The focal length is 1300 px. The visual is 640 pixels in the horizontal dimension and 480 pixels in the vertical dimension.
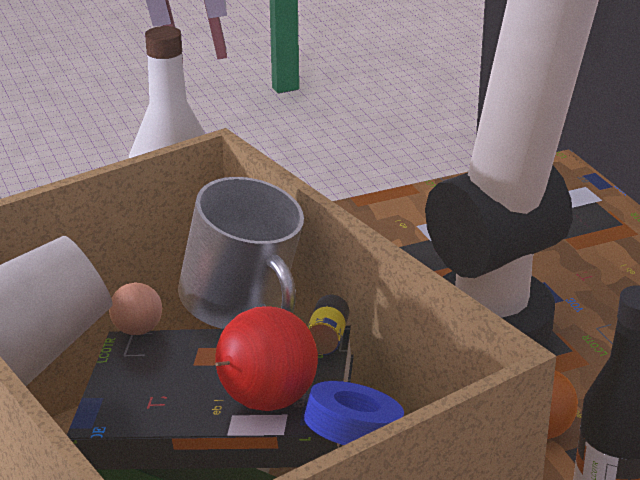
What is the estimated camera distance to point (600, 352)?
3.948ft

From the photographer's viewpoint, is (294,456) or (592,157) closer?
(294,456)

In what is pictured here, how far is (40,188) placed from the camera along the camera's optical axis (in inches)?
40.34

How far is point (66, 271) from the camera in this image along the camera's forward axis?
2.925 feet

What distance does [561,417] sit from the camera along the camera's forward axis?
107.0 cm

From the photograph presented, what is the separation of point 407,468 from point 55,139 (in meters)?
2.460

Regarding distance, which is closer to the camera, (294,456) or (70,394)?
(294,456)

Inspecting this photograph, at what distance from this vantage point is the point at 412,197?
144.9 centimetres

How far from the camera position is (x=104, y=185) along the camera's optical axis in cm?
105.1

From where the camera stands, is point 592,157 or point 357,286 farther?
point 592,157

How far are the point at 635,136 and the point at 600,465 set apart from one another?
1210mm

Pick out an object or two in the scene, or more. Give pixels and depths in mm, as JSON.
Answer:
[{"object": "battery", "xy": [328, 323], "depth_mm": 927}, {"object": "book", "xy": [189, 408], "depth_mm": 905}]

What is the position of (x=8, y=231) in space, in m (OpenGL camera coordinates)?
(-0.243, 0.007, -1.016)

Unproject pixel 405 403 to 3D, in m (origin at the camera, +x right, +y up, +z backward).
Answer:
(0.065, -0.124, -0.989)

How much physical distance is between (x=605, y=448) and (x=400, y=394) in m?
0.163

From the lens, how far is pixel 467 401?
79.9 centimetres

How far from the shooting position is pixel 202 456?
885mm

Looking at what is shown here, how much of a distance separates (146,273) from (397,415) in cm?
34.4
